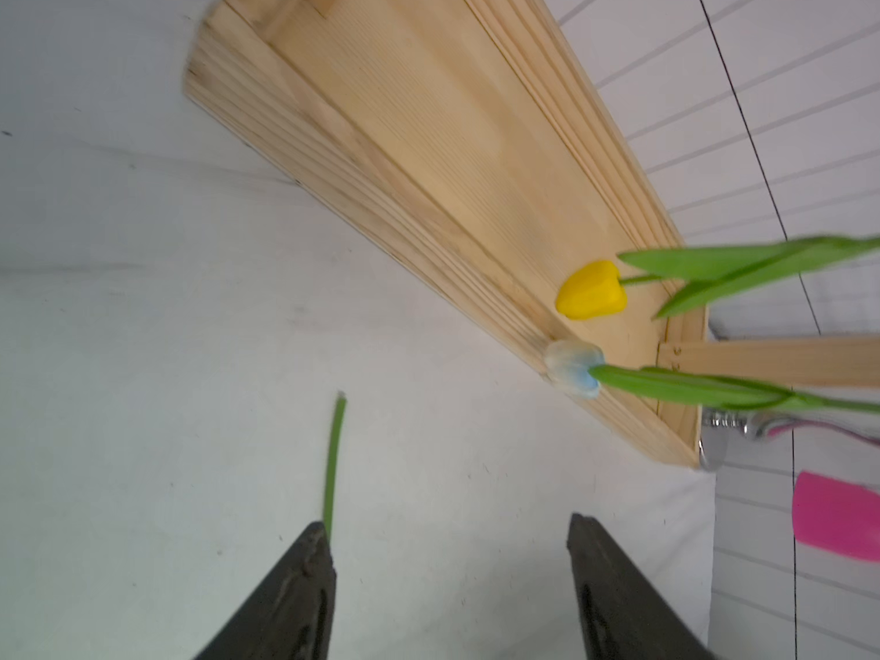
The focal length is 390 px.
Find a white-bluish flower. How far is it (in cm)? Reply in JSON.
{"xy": [573, 356], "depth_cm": 26.9}
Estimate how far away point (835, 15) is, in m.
0.32
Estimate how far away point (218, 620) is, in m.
0.18
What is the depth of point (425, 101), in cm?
28.1
